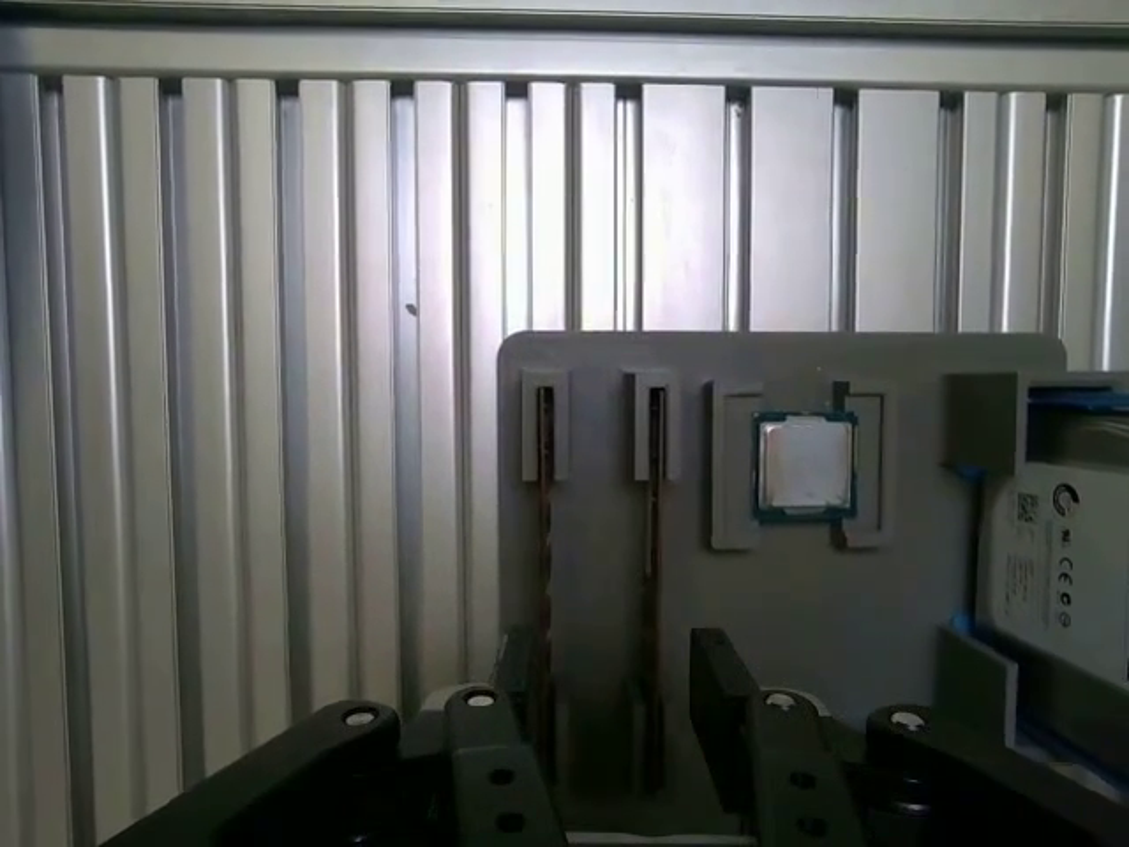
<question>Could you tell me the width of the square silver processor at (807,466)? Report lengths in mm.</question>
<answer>Something like 33 millimetres.</answer>
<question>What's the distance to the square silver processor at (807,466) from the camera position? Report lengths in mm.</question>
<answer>Somewhere near 239 millimetres.</answer>
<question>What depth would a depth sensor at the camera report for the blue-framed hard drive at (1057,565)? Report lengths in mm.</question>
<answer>I'd say 212 millimetres.</answer>
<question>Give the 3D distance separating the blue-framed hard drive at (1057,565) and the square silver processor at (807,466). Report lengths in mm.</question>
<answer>roughly 79 millimetres</answer>
